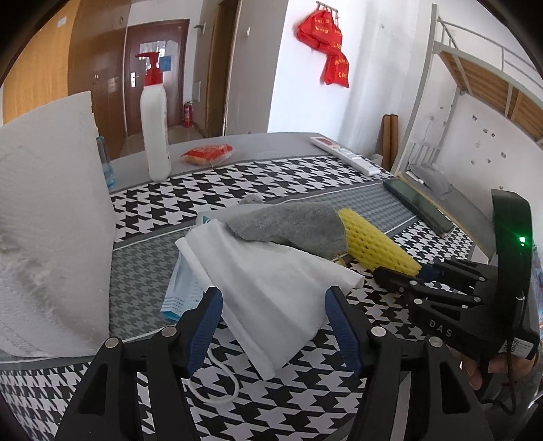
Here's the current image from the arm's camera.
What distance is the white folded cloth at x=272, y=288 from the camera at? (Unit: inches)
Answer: Close to 5.0 inches.
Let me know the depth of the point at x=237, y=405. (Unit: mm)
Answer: Approximately 102 millimeters.
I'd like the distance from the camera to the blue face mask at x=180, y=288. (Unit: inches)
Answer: It's 5.7 inches away.
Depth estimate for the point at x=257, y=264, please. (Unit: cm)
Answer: Roughly 13.8 centimeters from the viewpoint.
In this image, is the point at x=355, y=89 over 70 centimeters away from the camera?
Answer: Yes
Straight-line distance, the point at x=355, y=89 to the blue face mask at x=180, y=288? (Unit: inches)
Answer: 75.3 inches or so.
